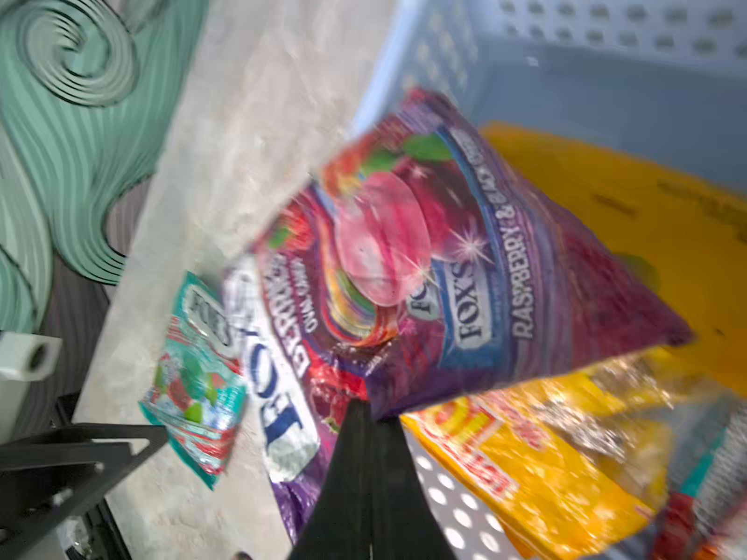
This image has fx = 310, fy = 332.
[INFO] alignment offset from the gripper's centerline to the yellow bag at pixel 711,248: right 142 millimeters / up 40 millimeters
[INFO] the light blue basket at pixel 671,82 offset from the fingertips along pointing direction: 117 millimeters
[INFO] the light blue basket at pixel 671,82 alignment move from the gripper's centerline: right 148 millimeters / up 99 millimeters
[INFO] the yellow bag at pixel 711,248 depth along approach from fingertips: 61 millimeters
